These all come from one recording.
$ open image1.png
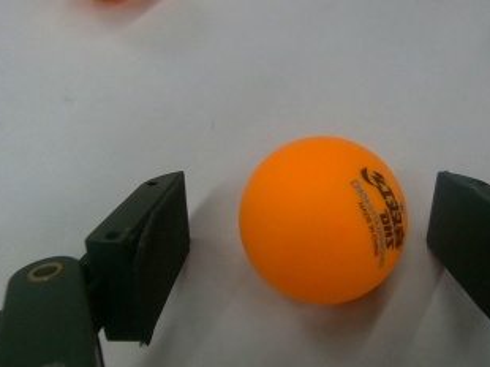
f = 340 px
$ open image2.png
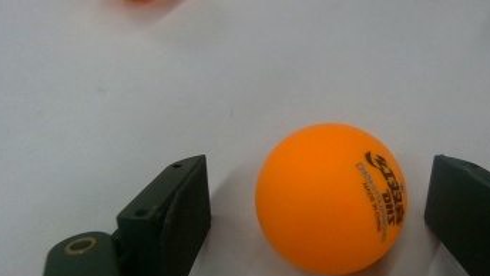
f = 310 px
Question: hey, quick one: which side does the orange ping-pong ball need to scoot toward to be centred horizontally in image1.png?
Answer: left

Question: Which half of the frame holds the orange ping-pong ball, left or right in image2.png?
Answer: right

